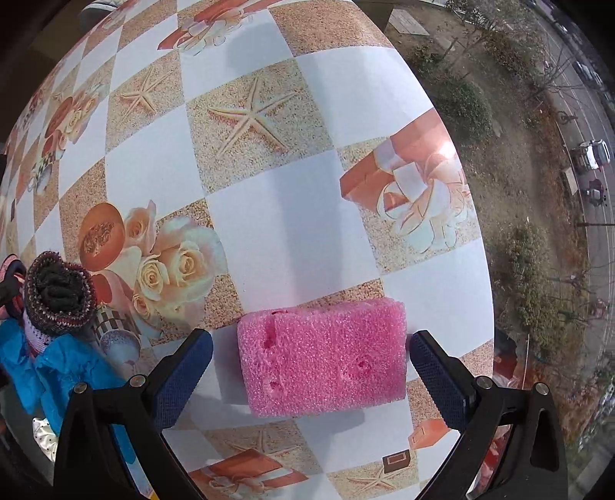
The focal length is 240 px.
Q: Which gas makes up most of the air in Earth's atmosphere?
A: Nitrogen
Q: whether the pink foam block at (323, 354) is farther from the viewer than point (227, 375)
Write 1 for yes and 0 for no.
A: 0
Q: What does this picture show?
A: It shows a gripper's two fingers on either side of a pink sponge, above a patterned tablecloth with an outdoor view off to the right.
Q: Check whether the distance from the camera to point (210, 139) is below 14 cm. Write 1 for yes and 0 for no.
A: 1
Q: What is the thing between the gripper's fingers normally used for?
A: It is normally used for washing and scrubbing things.
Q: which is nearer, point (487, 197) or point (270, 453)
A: Point (270, 453), it seems.
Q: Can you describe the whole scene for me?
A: A pink sponge sits between the two dark fingers of a gripper, over a surface with a checkered pattern of white and sandy squares, starfish and roses. On the left are some bright blue material and a dark, rolled-up fabric item. Beyond the edge of the surface, there is bare ground with shrubs and a road with vehicles.
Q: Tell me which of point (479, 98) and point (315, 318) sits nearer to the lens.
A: Should be point (315, 318).
